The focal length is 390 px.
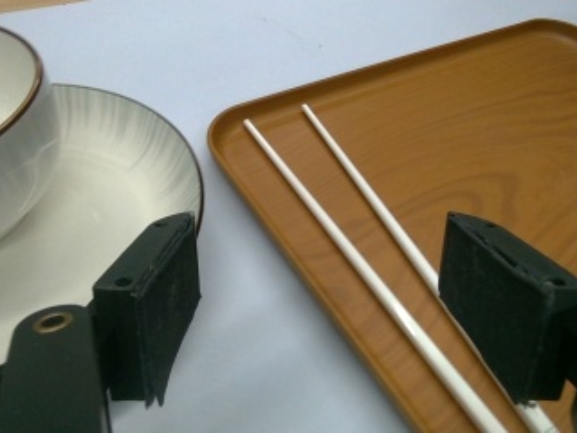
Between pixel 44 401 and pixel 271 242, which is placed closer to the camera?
pixel 44 401

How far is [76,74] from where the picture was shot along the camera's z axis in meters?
0.272

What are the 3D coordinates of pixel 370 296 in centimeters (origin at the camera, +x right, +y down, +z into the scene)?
(3.7, 3.6, 17.7)

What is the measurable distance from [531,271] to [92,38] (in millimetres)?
342

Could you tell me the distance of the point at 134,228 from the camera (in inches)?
7.28

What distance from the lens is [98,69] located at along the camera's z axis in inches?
10.99

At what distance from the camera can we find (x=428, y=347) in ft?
0.528

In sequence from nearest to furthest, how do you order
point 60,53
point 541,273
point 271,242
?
point 541,273, point 271,242, point 60,53

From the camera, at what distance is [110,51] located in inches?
11.65

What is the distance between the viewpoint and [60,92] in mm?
210

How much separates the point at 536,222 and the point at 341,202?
0.108 meters

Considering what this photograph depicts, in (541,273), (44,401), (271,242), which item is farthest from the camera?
(271,242)

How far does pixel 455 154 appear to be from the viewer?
0.813 feet

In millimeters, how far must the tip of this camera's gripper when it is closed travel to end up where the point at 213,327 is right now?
75

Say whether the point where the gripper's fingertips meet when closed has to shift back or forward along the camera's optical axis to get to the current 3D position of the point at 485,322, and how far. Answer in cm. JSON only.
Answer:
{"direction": "back", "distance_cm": 2.9}

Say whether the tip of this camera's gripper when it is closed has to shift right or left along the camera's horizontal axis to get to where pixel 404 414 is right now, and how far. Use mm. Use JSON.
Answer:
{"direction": "right", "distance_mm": 35}

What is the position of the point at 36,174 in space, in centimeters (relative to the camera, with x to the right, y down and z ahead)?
(-9.7, -1.6, 14.8)

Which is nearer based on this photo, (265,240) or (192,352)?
(192,352)

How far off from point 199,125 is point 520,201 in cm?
19.7

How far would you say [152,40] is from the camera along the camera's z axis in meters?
0.312

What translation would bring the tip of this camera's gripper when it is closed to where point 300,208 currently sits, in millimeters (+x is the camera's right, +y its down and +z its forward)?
(-1, -12, 94)

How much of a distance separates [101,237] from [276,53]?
209 mm

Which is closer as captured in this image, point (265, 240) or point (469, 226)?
point (469, 226)

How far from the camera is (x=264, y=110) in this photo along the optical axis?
0.827 feet

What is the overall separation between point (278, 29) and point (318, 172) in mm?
181

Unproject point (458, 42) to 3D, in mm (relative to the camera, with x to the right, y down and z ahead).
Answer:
(142, -146, 329)
